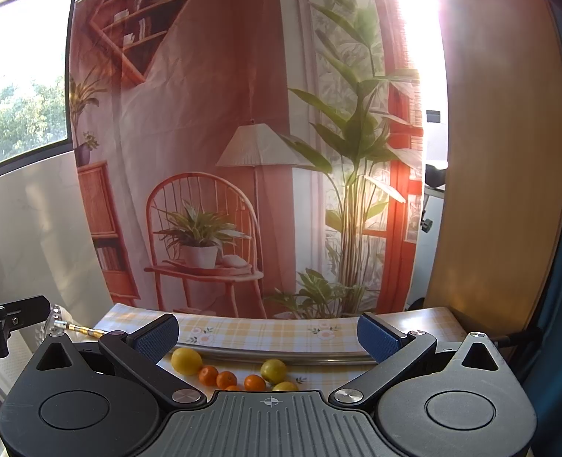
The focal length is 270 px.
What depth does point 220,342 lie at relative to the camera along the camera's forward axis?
55.3cm

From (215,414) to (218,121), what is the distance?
0.801m

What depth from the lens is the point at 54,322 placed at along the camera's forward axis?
55.4cm

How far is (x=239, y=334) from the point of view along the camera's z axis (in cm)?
57.9

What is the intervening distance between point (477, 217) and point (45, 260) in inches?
67.54

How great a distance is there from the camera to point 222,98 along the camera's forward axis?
72.2 centimetres

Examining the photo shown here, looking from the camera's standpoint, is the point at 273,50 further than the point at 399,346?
Yes

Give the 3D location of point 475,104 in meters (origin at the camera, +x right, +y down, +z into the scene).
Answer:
(0.428, -0.282, 0.450)

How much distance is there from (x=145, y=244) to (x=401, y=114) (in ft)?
3.109

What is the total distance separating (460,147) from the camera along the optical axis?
51.7cm

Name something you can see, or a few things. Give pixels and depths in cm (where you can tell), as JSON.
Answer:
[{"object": "wooden panel", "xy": [502, 159]}, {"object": "large yellow lemon", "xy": [186, 361], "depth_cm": 44.5}, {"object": "yellow checked tablecloth", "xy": [266, 334], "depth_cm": 58.0}, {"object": "smaller yellow-green lemon", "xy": [273, 370], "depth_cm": 43.0}]

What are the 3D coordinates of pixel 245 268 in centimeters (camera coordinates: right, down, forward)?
(-11.7, 13.2, 91.2)

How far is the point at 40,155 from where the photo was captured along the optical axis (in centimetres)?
94.0

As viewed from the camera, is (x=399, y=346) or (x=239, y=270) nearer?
(x=399, y=346)

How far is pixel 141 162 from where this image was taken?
82.4 centimetres

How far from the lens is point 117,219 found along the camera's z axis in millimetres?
911

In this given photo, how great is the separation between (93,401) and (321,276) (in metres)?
0.859

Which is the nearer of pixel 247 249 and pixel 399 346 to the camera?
pixel 399 346
